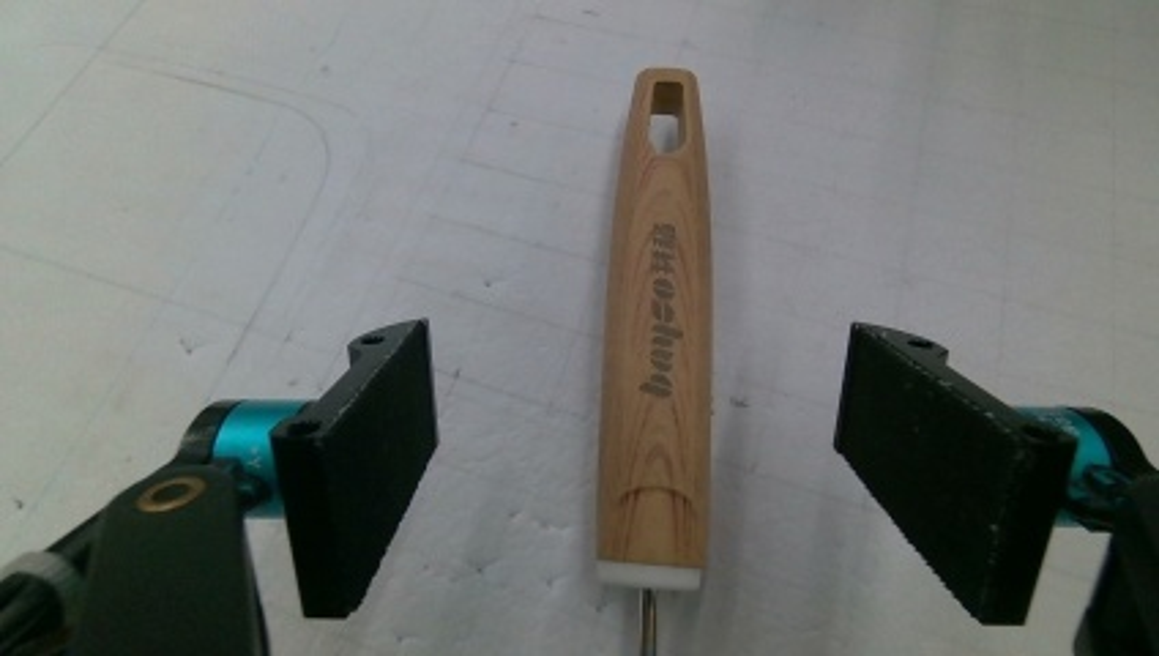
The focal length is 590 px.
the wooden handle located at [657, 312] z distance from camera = 12.3cm
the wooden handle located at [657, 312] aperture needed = 2.1cm
